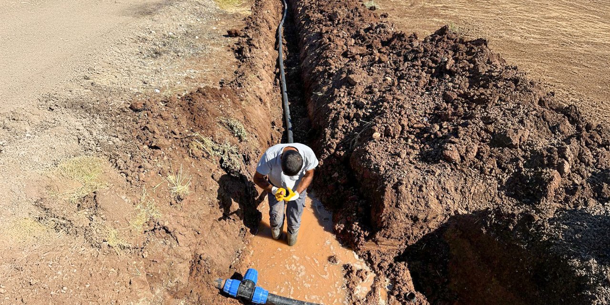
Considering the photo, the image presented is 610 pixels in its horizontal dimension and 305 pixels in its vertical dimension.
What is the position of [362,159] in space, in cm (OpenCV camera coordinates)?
(85, 11, 482)

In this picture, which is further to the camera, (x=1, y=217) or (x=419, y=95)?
(x=419, y=95)

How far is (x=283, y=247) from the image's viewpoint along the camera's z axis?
4656 mm

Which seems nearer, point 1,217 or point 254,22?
point 1,217

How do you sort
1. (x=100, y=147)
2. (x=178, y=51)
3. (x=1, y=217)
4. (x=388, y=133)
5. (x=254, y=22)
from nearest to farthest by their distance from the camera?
1. (x=1, y=217)
2. (x=100, y=147)
3. (x=388, y=133)
4. (x=178, y=51)
5. (x=254, y=22)

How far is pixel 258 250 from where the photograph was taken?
15.1 ft

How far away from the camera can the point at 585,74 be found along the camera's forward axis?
6512mm

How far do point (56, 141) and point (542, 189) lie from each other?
603 centimetres

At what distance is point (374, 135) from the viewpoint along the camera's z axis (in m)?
4.93

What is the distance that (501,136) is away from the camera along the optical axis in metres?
4.47

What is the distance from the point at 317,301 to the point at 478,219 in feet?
7.42

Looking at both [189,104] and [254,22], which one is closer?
[189,104]

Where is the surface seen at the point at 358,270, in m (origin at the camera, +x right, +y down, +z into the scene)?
(0.71, 1.58, 4.33)

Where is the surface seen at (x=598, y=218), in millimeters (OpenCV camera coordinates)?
(3162, 705, 3494)

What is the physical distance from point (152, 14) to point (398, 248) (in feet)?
24.8

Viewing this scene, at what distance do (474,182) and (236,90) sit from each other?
4141 mm

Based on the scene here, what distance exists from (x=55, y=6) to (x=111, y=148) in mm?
5646

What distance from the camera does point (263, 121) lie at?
607cm

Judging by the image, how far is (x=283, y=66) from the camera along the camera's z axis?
7.85 metres

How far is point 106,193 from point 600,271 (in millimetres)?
5050

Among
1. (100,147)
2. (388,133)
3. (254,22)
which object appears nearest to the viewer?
(100,147)

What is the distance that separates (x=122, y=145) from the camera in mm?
4160

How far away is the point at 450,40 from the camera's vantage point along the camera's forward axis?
6.29m
